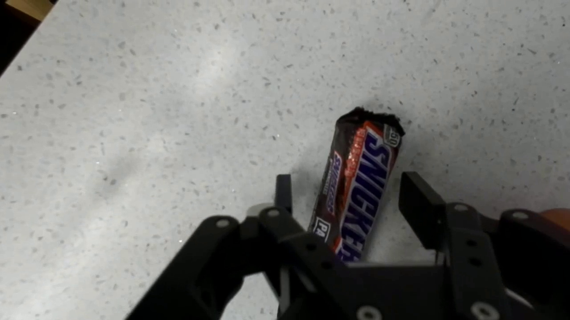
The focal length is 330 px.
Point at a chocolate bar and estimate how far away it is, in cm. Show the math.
Pixel: (362, 177)
Edges: (323, 174), (383, 193)
Size in pixels = sqrt((383 - 323)^2 + (193 - 174)^2) = 63 px
Actual size: about 3.0 cm
Distance from the camera = focal length * actual size / size in pixels = 330 * 3.0 / 63 = 15.7 cm
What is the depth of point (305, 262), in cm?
8.9
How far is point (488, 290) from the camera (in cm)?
7.5
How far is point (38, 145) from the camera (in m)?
0.173
